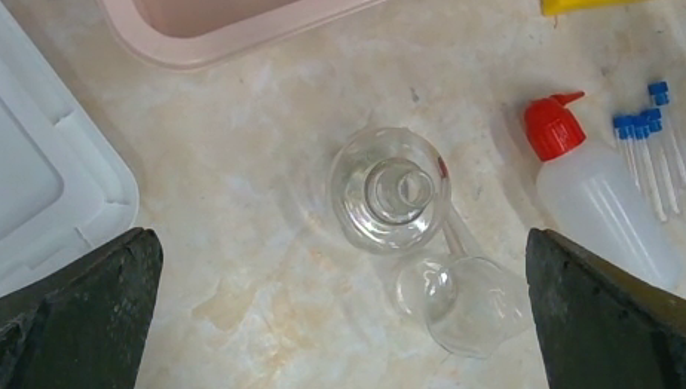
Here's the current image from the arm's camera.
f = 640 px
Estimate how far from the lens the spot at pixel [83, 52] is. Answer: 39.1 cm
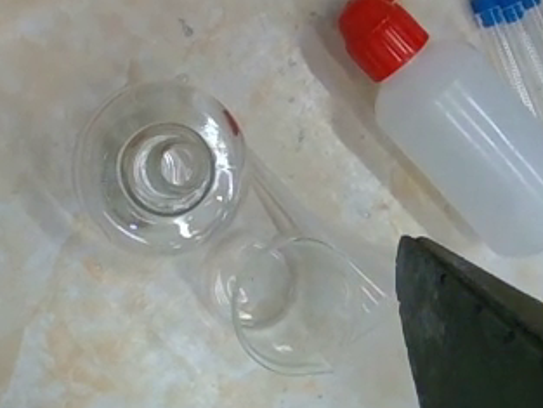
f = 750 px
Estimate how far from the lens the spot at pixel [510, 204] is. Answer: 37.5 cm
